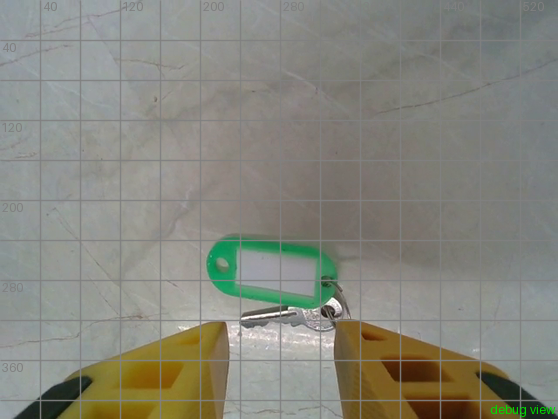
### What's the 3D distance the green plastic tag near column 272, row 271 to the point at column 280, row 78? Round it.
That's roughly 0.07 m.

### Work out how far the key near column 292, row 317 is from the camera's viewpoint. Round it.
Somewhere near 0.13 m.

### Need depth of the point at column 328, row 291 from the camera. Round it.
About 0.12 m from the camera.

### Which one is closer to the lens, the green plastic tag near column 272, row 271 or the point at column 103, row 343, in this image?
The green plastic tag near column 272, row 271 is nearer.

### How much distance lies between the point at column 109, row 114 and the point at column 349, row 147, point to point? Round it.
Approximately 0.09 m.

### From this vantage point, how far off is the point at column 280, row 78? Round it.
I'd estimate 0.11 m.

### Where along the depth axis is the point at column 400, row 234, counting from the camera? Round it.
Around 0.11 m.

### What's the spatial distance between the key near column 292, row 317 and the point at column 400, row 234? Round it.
0.05 m or so.

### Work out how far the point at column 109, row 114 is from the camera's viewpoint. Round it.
0.13 m.

